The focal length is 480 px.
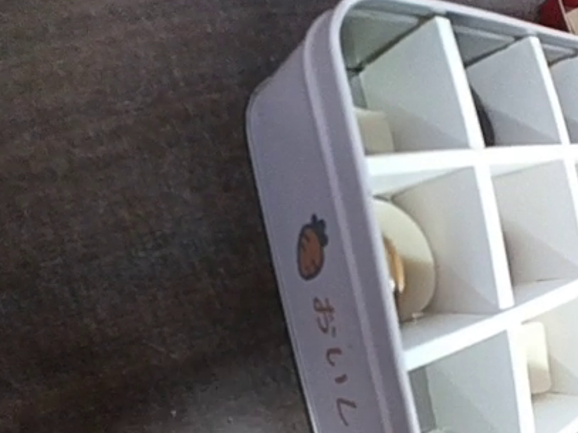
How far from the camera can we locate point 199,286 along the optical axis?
0.138m

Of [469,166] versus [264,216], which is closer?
[469,166]

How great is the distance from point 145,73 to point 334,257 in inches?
3.29

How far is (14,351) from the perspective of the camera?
0.113 meters

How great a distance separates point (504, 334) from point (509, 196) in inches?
2.38

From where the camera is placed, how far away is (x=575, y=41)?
0.508 ft

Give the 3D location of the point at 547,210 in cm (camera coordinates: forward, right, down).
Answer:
(15.0, 9.0, -0.4)

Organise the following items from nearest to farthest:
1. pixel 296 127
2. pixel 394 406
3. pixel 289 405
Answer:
pixel 394 406
pixel 296 127
pixel 289 405

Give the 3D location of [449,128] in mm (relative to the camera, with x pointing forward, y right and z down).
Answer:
(129, 45, -26)

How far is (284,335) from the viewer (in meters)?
0.145

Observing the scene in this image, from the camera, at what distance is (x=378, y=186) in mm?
127

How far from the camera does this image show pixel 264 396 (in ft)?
0.457

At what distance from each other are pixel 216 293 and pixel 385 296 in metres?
0.059

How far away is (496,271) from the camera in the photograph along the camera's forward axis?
121 millimetres

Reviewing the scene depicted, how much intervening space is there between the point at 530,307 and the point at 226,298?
0.090 metres

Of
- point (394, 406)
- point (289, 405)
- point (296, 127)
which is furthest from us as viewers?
point (289, 405)

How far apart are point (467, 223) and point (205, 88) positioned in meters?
0.091

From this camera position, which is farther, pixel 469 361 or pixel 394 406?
pixel 469 361

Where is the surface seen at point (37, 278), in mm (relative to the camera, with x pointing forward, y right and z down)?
(119, -70, 15)

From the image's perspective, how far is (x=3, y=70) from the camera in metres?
0.124

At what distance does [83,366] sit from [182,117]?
0.079 m

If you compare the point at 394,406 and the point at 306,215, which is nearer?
the point at 394,406

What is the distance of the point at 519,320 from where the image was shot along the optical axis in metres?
0.121
